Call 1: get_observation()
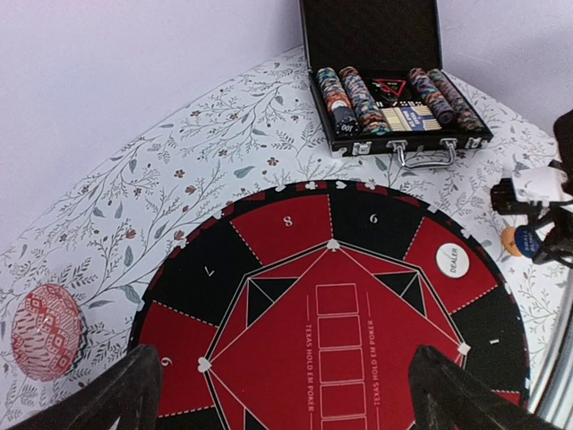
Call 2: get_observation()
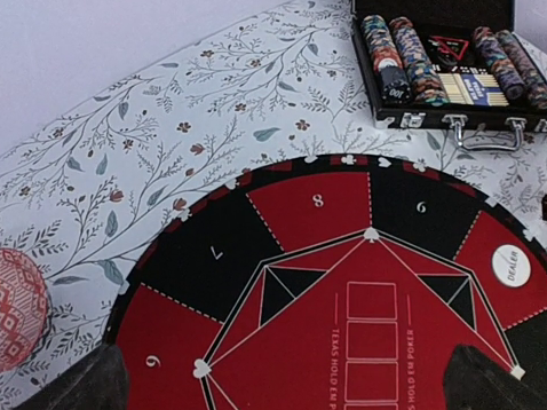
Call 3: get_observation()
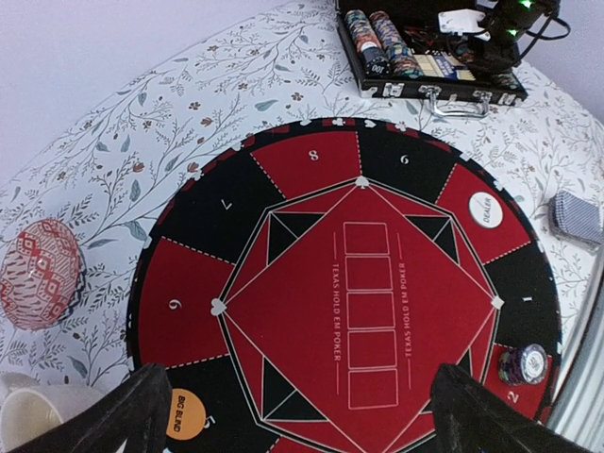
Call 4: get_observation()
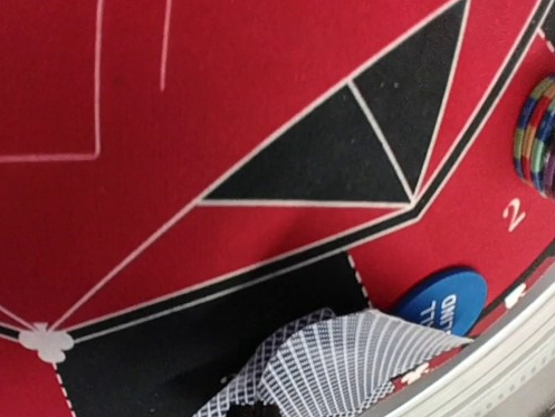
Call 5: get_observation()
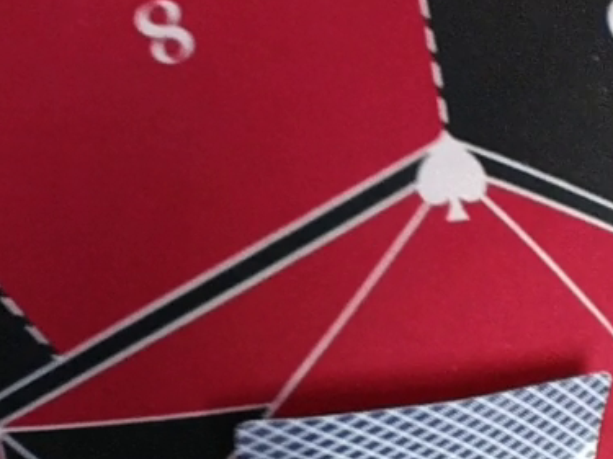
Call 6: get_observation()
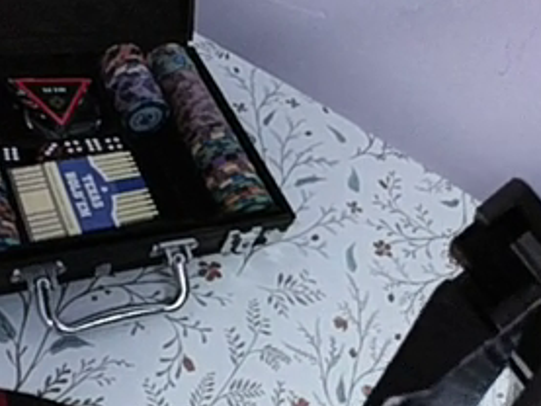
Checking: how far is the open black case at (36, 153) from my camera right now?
Maybe 45.6 centimetres.

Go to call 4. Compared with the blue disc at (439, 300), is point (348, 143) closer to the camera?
Yes

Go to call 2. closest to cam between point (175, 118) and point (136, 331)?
Point (136, 331).

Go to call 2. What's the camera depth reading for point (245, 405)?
The camera is 29.3 centimetres from point (245, 405).

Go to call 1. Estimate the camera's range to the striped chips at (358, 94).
Depth: 46.8 centimetres.

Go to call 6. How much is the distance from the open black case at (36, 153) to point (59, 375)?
roughly 16.6 centimetres

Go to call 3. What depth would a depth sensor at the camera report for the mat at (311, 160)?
Depth: 36.4 centimetres.

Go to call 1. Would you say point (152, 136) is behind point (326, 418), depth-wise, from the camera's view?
Yes

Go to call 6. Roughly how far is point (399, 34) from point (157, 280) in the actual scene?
It's about 36.5 centimetres.

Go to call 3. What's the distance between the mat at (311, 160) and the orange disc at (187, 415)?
About 29.5 centimetres, straight-line.

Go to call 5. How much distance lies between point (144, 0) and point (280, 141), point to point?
That's roughly 4.0 centimetres.

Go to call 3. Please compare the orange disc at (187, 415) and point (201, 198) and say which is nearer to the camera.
The nearer one is the orange disc at (187, 415).

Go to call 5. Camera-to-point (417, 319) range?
Roughly 11.1 centimetres.

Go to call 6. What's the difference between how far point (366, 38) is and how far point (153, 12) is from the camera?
Depth difference is 9.8 centimetres.

